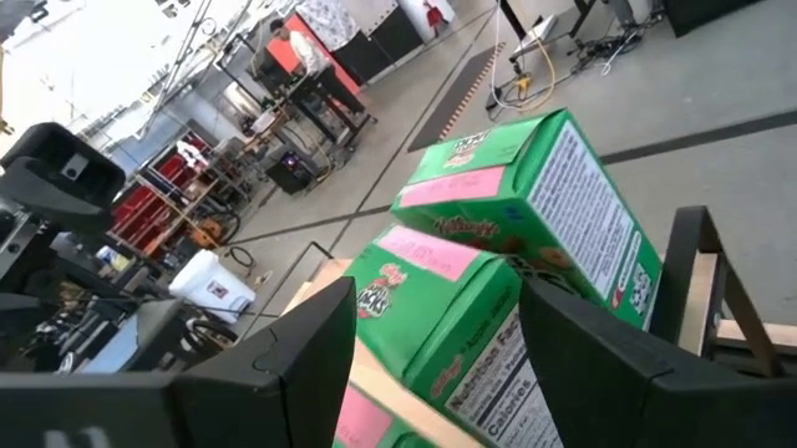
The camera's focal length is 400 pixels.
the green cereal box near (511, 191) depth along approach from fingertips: 2.6 centimeters
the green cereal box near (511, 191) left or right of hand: right
